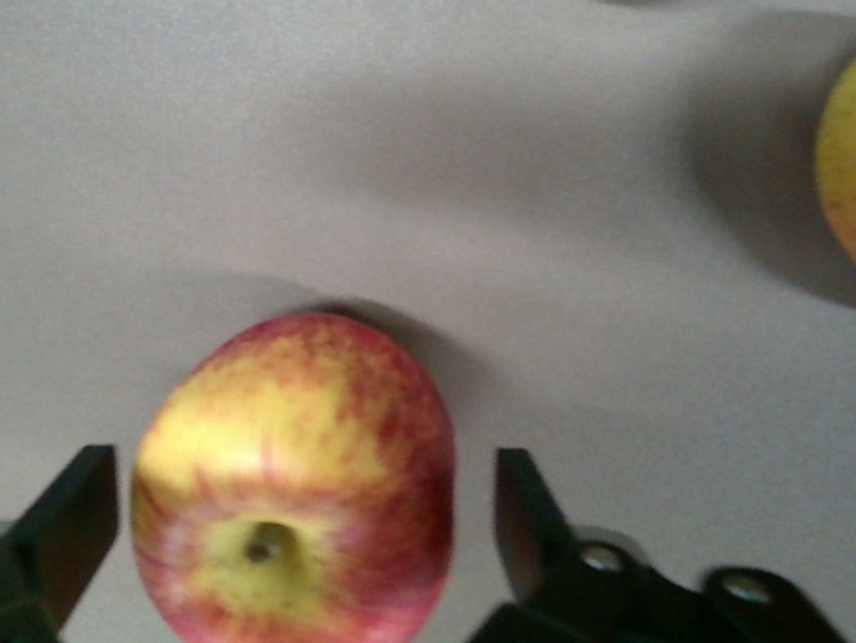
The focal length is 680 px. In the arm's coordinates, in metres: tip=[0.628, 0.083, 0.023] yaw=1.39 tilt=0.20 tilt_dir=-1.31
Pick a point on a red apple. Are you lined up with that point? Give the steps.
Red apple: pixel (296, 470)
Where the gripper would land: (305, 487)
Gap right in the picture ≈ 0.008 m
Gap up in the picture ≈ 0.025 m
Picture right, in the arm's axes = (cos(yaw), sin(yaw)) = (cos(1.39), sin(1.39)) = (0.180, 0.984)
Picture up, in the arm's axes = (-sin(yaw), cos(yaw)) = (-0.984, 0.180)
Move = gap right × picture right + gap up × picture up = 0.008 × (0.180, 0.984) + 0.025 × (-0.984, 0.180) = (-0.023, 0.012) m
New position = tip + move = (0.628, 0.083) + (-0.023, 0.012) = (0.605, 0.095) m
Distance to move = √((-0.023)² + 0.012²) = 0.026 m
Lined up (within 0.02 m)? 0.026 ≥ 0.02, so no
